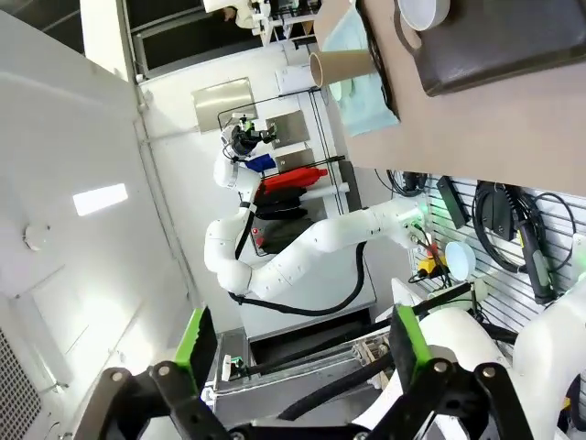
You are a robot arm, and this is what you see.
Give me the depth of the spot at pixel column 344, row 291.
4.67 meters
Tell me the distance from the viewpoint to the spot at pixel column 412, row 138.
0.73 meters
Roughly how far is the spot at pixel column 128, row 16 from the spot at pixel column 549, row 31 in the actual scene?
5.40 meters
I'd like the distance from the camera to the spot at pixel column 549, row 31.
0.26 meters
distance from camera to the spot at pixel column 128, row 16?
3.80 meters
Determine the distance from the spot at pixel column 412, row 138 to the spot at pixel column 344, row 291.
4.11 meters
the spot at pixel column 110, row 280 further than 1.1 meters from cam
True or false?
true
